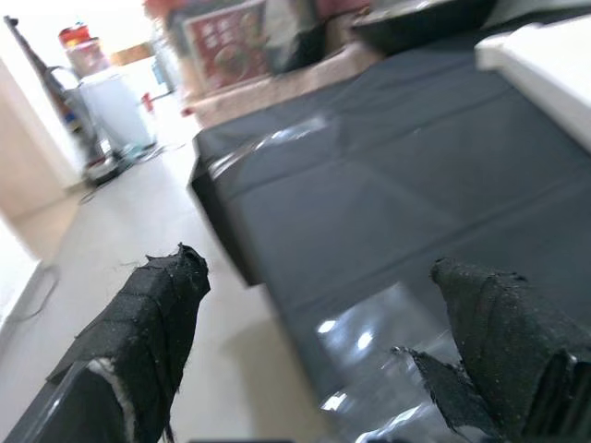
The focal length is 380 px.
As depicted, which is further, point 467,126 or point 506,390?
point 467,126

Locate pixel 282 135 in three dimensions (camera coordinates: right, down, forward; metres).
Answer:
(-0.026, -0.123, 0.542)

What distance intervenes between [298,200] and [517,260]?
0.195 m

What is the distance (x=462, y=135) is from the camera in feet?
1.276

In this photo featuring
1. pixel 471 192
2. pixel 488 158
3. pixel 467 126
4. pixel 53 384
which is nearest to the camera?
pixel 53 384

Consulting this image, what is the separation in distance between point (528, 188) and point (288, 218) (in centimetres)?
19.2

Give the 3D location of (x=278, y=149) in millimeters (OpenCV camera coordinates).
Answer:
(-29, -92, 493)

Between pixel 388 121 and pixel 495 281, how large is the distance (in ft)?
1.403

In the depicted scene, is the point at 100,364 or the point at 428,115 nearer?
the point at 100,364

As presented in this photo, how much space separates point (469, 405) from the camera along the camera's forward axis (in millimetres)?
80

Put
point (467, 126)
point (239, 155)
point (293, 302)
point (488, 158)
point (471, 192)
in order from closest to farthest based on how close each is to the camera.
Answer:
point (293, 302) → point (471, 192) → point (488, 158) → point (467, 126) → point (239, 155)

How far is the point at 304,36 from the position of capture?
3.344ft

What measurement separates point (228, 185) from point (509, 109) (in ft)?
1.077

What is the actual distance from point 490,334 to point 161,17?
109.0cm

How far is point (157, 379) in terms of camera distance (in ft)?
0.238

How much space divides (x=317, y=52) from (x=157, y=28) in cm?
42.8

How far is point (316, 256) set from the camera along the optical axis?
281 mm

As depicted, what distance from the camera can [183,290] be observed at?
0.289 feet

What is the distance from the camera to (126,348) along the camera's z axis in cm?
6.3

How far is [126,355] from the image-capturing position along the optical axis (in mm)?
62

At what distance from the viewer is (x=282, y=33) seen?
0.995m

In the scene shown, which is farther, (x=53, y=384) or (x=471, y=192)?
(x=471, y=192)

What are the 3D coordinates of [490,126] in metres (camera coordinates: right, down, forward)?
(0.197, -0.097, 0.389)
